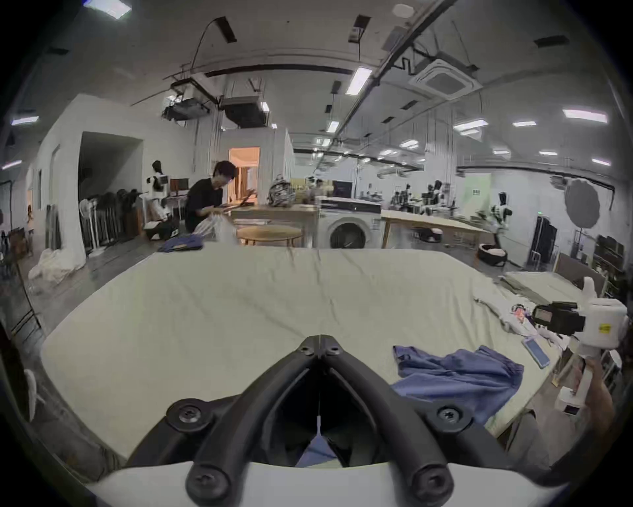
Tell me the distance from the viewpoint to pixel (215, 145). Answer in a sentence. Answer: The distance from the camera to pixel (215, 145) comes out to 5.09 metres.
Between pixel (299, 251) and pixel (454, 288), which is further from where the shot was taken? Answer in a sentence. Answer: Checking pixel (454, 288) against pixel (299, 251), the farther from the camera turns out to be pixel (299, 251).
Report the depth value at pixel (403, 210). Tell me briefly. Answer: The camera depth at pixel (403, 210) is 6.80 metres.
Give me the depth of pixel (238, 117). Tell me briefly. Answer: From the lens, pixel (238, 117) is about 4.40 metres away.
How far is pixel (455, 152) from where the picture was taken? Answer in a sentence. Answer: From the viewpoint of this photo, pixel (455, 152) is 5.20 metres away.
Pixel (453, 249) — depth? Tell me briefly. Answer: The range from the camera to pixel (453, 249) is 3.77 metres.
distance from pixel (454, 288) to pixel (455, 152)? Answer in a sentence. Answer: The segment joining pixel (454, 288) and pixel (455, 152) has a length of 7.65 metres.
